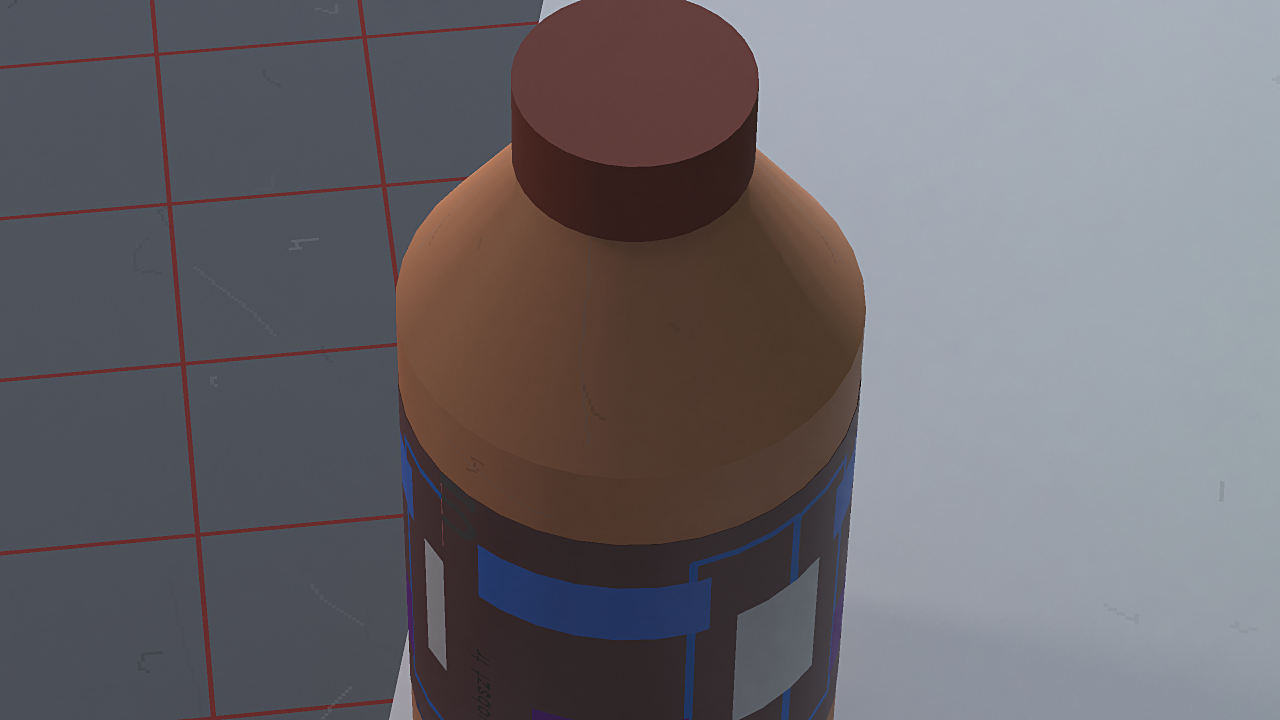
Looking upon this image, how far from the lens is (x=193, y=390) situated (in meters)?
0.660

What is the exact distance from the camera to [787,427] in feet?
1.755

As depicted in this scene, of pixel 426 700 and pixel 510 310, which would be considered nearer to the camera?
pixel 510 310

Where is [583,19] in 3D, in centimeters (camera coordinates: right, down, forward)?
(-0.7, -4.2, 52.7)

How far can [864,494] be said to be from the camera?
2.120 feet

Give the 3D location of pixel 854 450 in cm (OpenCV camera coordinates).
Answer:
(2.8, 1.2, 56.4)

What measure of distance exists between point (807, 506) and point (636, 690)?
0.114ft

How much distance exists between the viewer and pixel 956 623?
63.0 centimetres

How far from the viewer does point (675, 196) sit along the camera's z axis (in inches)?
20.29

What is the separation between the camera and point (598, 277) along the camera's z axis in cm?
52.4

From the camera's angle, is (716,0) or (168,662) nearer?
(168,662)

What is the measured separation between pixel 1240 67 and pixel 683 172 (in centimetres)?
21.8

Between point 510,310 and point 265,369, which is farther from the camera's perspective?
point 265,369

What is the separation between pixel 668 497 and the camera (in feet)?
1.750

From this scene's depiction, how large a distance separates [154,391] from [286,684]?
61mm

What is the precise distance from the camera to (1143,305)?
2.206ft

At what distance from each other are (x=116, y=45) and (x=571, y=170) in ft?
0.698
